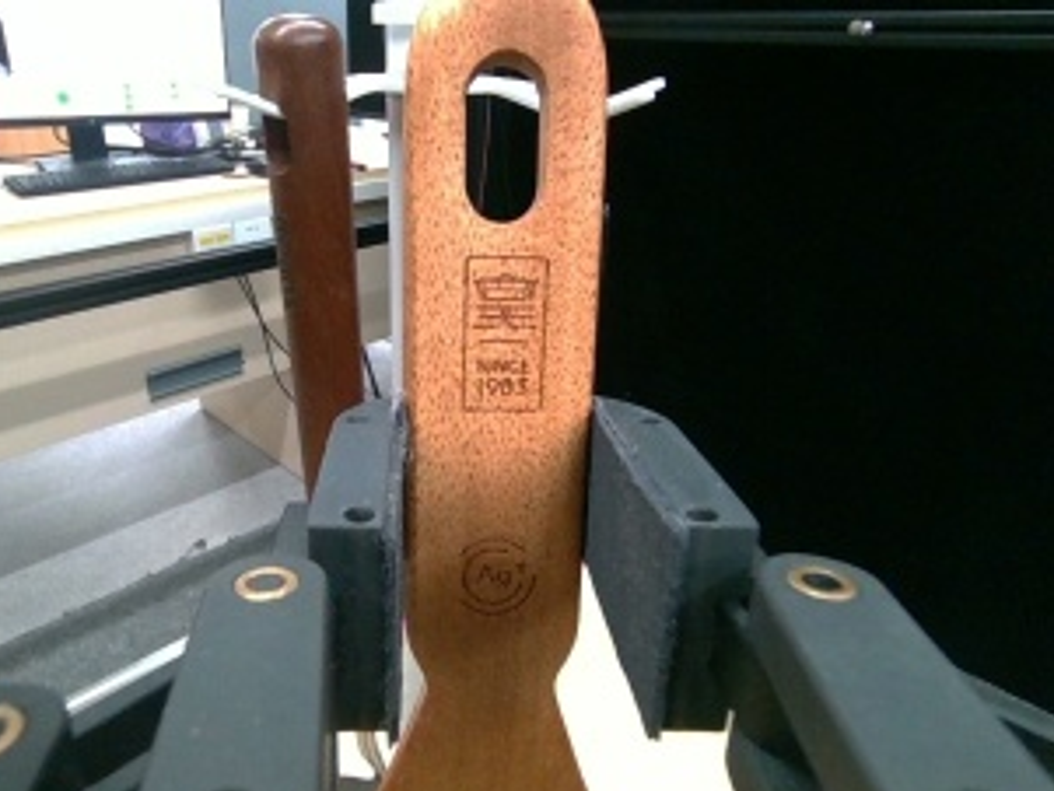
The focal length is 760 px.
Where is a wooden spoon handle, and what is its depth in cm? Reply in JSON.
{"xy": [299, 54], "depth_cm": 14.4}
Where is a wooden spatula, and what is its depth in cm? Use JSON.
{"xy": [502, 278], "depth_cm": 9.4}
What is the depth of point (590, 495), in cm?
9.9
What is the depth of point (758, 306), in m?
1.19
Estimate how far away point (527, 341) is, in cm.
9.5
